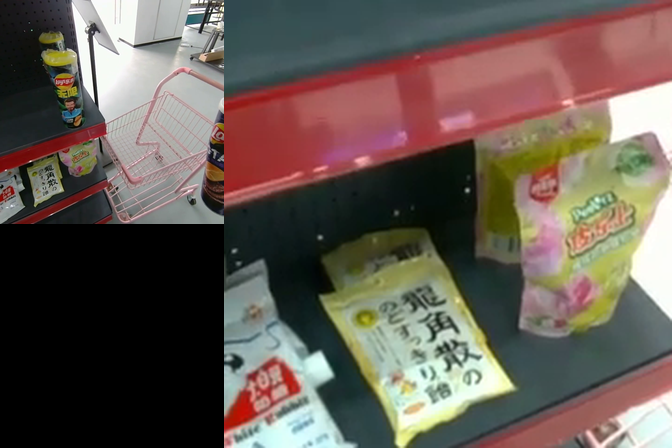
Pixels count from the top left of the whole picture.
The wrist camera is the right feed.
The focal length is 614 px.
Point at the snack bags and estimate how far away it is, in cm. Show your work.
Pixel: (417, 361)
Opposite edges: (362, 372), (471, 314)
Size in pixels = √((471 − 362)² + (372 − 314)²) = 123 px
Physical size ≈ 13.1 cm
Distance from the camera = focal length × physical size ÷ size in pixels = 614 × 13.1 ÷ 123 = 65.4 cm
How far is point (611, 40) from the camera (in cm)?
28.2
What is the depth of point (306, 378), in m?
0.592
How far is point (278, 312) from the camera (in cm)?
68.0
